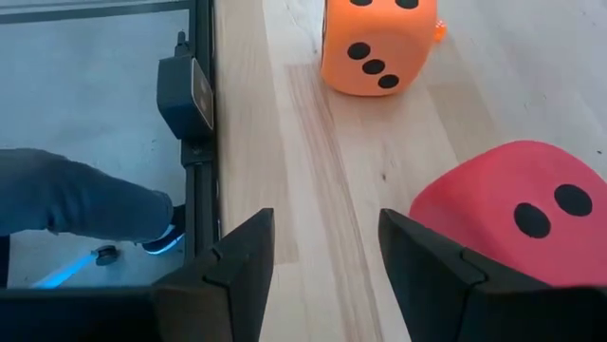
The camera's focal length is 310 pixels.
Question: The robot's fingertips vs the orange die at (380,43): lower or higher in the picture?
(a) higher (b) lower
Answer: (b)

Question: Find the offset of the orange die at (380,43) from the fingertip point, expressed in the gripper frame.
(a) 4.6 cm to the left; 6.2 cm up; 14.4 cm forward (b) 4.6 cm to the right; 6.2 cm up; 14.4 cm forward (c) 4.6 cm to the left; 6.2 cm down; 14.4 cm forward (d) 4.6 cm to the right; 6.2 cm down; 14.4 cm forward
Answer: (b)

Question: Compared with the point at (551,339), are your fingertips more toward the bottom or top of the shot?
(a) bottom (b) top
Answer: (b)

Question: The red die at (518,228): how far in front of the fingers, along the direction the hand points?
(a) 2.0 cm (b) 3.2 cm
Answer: (b)

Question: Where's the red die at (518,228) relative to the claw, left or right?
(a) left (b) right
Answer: (b)

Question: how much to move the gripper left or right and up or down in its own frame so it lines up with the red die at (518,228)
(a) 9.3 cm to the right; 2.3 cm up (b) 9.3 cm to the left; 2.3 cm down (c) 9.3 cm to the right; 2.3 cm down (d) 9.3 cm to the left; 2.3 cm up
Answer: (c)

